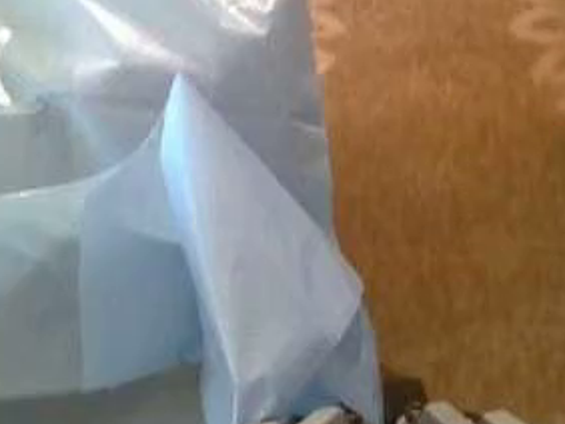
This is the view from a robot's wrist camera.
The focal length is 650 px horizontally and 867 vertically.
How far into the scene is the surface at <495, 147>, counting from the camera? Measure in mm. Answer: 507 millimeters
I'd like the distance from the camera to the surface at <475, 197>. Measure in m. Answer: 0.486 meters
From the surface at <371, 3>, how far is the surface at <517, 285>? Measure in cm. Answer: 26.0 centimeters
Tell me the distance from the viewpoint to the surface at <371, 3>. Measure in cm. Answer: 60.8 centimeters
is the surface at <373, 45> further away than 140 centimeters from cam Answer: Nope
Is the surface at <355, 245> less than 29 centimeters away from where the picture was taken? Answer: Nope
